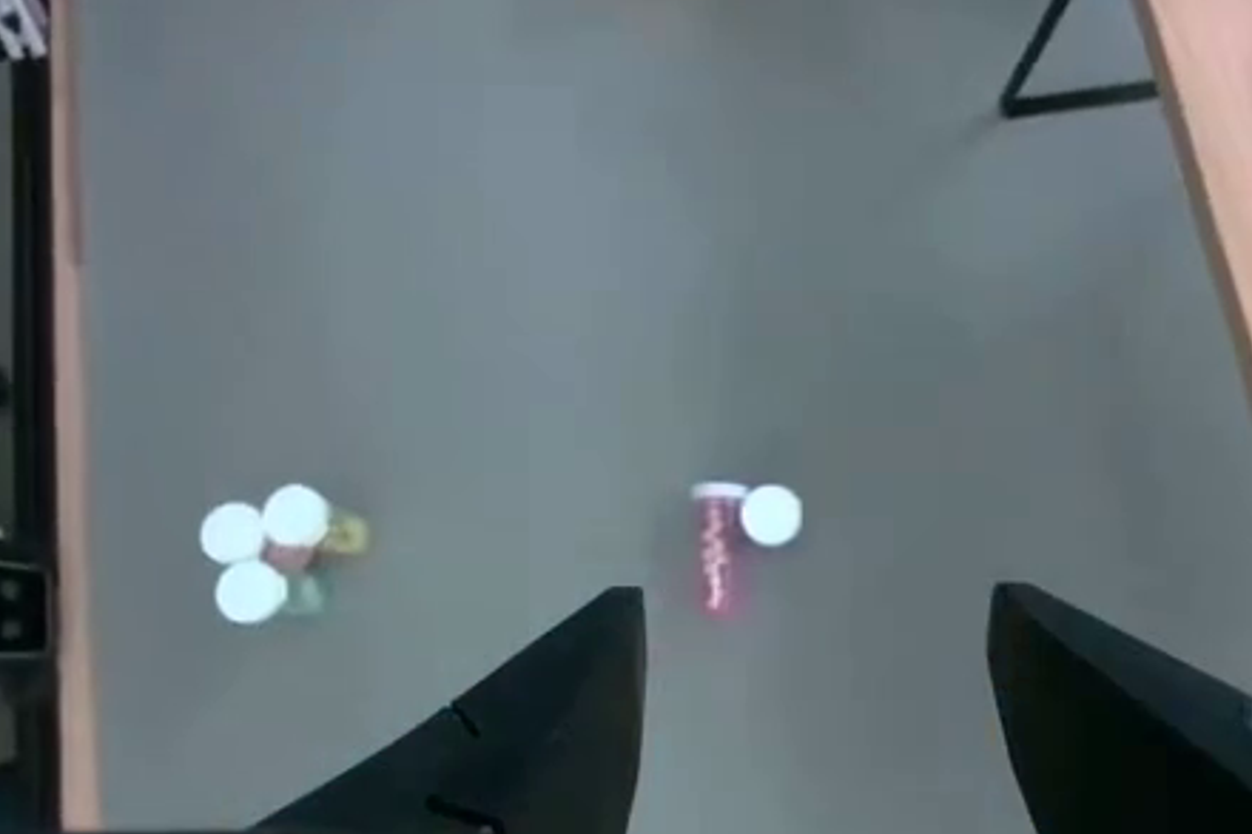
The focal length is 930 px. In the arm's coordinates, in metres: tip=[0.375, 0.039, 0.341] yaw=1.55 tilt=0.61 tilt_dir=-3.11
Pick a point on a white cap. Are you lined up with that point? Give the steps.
White cap: pixel (254, 587)
Going straight down, the gripper lands at: (795, 699)
Gap right in the picture ~ -0.231 m
Gap up in the picture ~ 0.043 m
Picture right, in the arm's axes = (cos(yaw), sin(yaw)) = (cos(1.55), sin(1.55)) = (0.021, 1.000)
Picture up, in the arm's axes = (-sin(yaw), cos(yaw)) = (-1.000, 0.021)
Move = gap right * picture right + gap up * picture up = -0.231 * (0.021, 1.000) + 0.043 * (-1.000, 0.021) = (-0.048, -0.230) m
Goal = tip + move = (0.375, 0.039) + (-0.048, -0.230) = (0.327, -0.191) m
Length of the move = sqrt((-0.048)**2 + (-0.230)**2) = 0.235 m
Lined up (within 0.02 m)? 0.235 >= 0.02, so no
